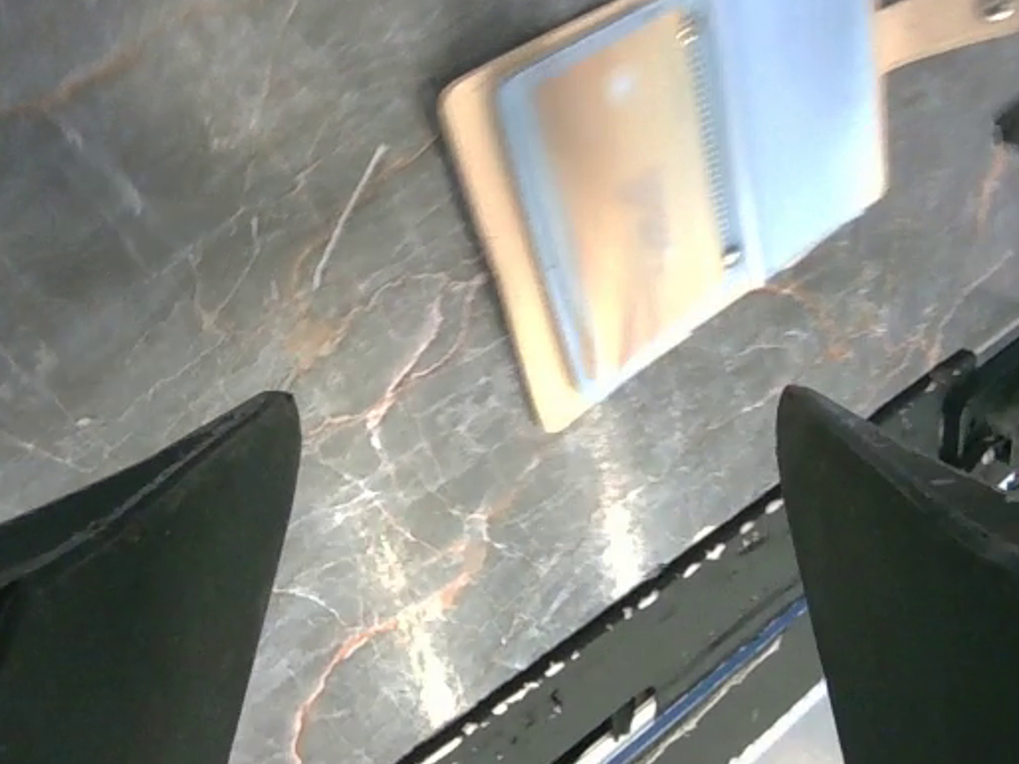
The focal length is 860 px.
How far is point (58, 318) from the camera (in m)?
0.16
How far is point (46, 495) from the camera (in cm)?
17.1
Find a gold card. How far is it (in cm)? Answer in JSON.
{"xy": [615, 106], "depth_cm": 21.7}
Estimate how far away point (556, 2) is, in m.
0.21
